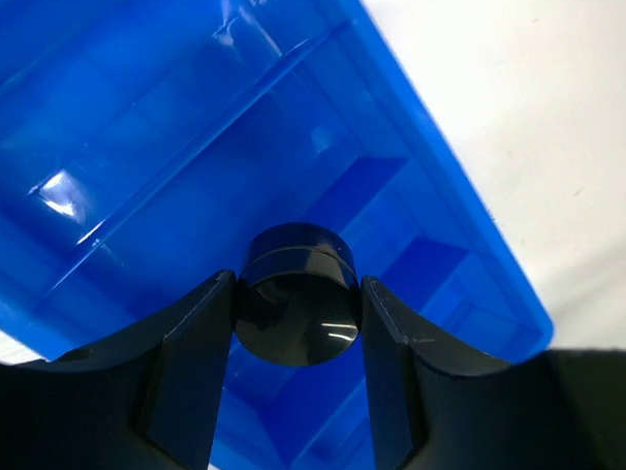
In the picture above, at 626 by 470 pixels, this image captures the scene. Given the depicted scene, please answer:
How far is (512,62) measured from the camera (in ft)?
1.10

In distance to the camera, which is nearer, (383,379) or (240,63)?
(383,379)

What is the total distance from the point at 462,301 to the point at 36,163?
1.034 feet

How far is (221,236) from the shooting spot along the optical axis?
9.86 inches

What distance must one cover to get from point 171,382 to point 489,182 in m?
0.33

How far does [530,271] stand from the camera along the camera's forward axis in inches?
15.43

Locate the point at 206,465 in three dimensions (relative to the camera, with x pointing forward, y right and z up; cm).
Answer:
(10.9, -2.9, -6.2)

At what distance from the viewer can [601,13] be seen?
1.222 feet

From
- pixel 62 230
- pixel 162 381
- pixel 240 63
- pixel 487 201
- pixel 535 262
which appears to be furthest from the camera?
pixel 535 262

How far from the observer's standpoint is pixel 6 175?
0.20 metres

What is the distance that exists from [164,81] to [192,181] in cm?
5.6

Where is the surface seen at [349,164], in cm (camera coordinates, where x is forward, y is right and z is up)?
(27.4, 2.5, 4.7)

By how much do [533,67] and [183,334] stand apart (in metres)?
0.38

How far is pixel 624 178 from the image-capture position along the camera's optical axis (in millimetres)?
433

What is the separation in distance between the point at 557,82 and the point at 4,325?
0.43 metres

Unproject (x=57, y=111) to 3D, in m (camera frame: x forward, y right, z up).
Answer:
(0.203, -0.129, 0.063)

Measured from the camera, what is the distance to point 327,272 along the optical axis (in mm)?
135

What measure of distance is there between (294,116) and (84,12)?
12.1 cm

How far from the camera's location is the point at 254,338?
5.49 inches

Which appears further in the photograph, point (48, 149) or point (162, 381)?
point (48, 149)

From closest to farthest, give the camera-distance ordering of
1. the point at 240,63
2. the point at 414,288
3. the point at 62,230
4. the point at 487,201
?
the point at 62,230 < the point at 240,63 < the point at 414,288 < the point at 487,201

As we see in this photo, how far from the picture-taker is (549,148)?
373 millimetres

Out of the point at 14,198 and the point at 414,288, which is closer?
the point at 14,198
